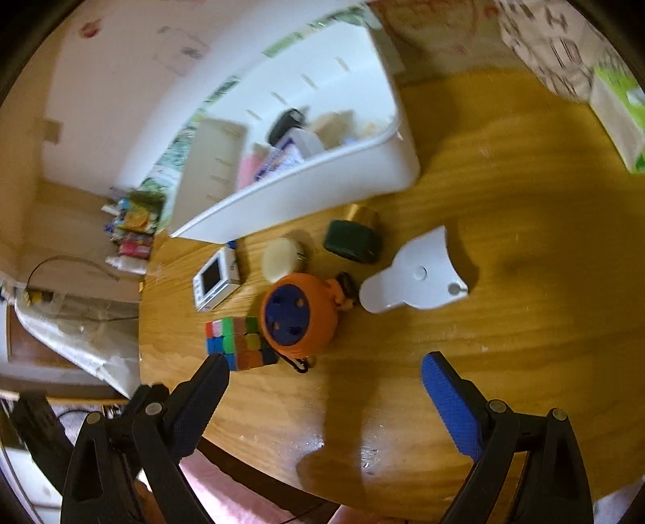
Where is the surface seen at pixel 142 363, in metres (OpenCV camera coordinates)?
(-0.537, 0.230, 0.551)

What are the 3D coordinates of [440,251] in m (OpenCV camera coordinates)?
(0.082, -0.024, 0.166)

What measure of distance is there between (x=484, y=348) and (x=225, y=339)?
9.18 inches

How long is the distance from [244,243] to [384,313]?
0.21 meters

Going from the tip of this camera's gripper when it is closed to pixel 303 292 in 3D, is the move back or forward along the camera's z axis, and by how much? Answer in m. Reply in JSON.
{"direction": "forward", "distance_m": 0.081}

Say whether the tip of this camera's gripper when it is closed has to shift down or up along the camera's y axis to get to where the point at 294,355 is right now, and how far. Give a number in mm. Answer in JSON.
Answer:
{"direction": "down", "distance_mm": 26}

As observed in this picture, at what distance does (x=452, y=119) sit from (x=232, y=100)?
330 mm

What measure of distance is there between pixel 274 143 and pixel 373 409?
0.33 meters

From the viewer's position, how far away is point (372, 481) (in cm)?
18.1

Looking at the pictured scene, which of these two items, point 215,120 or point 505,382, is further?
point 215,120

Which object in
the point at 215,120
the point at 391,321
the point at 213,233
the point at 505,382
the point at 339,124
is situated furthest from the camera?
the point at 215,120

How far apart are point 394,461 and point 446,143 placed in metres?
0.30

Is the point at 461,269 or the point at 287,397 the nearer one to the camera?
the point at 461,269

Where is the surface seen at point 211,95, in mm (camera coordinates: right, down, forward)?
(-186, -305, 281)

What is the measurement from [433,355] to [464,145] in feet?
0.63

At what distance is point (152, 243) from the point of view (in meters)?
0.58

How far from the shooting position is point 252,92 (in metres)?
0.29

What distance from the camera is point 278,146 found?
223 millimetres

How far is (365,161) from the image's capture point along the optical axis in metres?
0.15

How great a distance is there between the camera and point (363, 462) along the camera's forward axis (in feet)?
0.62

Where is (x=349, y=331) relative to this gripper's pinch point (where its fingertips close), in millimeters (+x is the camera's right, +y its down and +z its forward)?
(19, 6, 90)

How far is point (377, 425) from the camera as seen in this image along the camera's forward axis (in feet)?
0.63

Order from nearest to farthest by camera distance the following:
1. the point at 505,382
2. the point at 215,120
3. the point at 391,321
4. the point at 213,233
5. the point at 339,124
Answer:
the point at 505,382 → the point at 391,321 → the point at 339,124 → the point at 213,233 → the point at 215,120

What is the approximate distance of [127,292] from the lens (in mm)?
552

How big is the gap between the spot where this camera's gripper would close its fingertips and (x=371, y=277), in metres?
0.09

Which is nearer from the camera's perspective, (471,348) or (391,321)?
(471,348)

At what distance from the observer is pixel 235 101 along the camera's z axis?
11.93 inches
